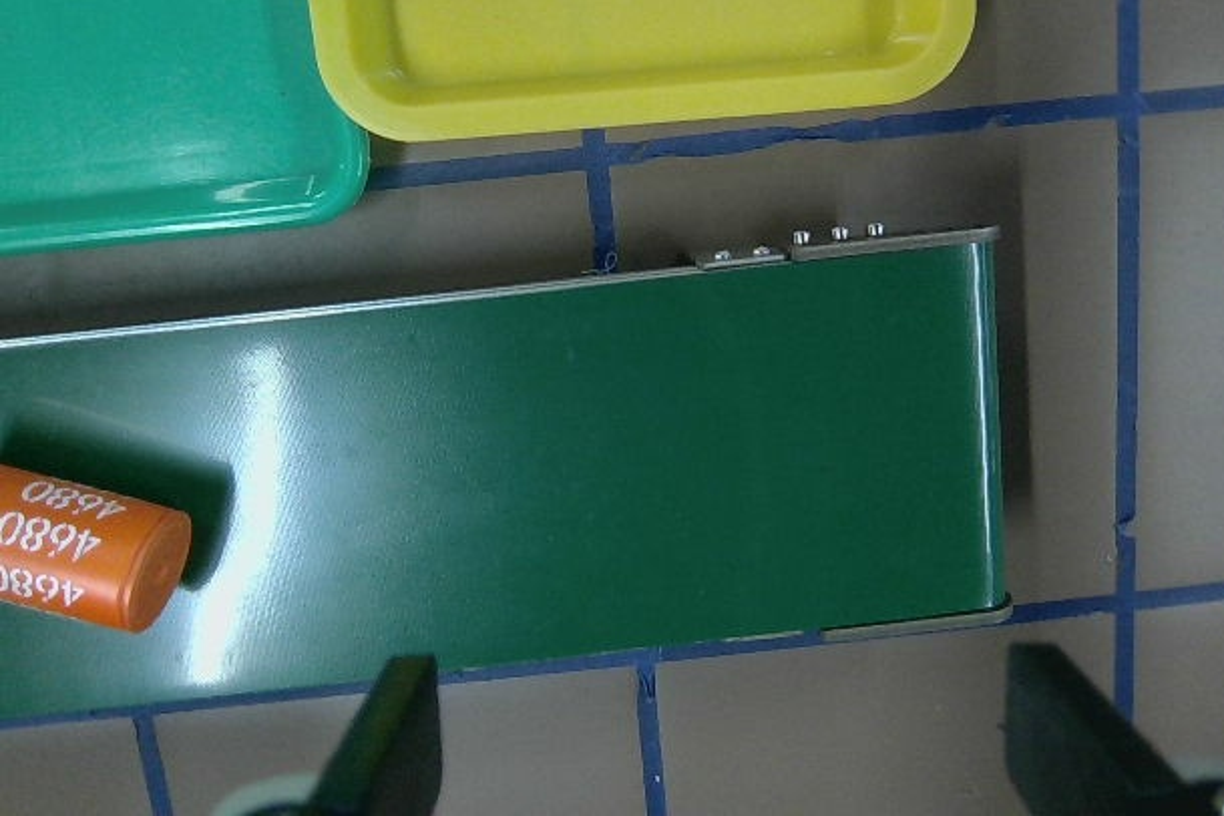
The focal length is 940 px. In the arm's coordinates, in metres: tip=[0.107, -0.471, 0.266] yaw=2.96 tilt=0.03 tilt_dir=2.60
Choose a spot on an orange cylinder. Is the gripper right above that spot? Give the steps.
Orange cylinder: pixel (95, 555)
Where the gripper would land: (663, 419)
Gap right in the picture ≈ -0.209 m
Gap up in the picture ≈ -0.040 m
Picture right, in the arm's axes = (cos(yaw), sin(yaw)) = (cos(2.96), sin(2.96)) = (-0.984, 0.181)
Picture up, in the arm's axes = (-sin(yaw), cos(yaw)) = (-0.181, -0.984)
Move = gap right × picture right + gap up × picture up = -0.209 × (-0.984, 0.181) + (-0.040) × (-0.181, -0.984) = (0.213, 0.002) m
Goal = tip + move = (0.107, -0.471) + (0.213, 0.002) = (0.320, -0.469) m
Distance to move = √(0.213² + 0.002²) = 0.213 m
Lined up (within 0.02 m)? 0.213 ≥ 0.02, so no
